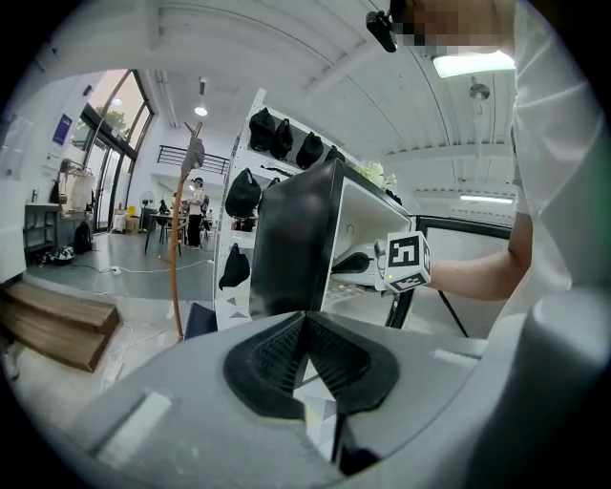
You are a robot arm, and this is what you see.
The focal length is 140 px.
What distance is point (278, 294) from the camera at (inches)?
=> About 12.0 inches.
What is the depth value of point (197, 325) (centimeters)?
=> Point (197, 325) sits about 38.6 centimeters away.
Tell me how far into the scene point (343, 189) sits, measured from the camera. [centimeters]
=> 21.7 centimeters from the camera.
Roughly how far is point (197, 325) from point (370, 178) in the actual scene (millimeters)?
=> 705 millimeters or so.
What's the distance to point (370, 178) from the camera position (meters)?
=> Estimated at 0.334 meters.
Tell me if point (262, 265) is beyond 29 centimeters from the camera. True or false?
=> True.
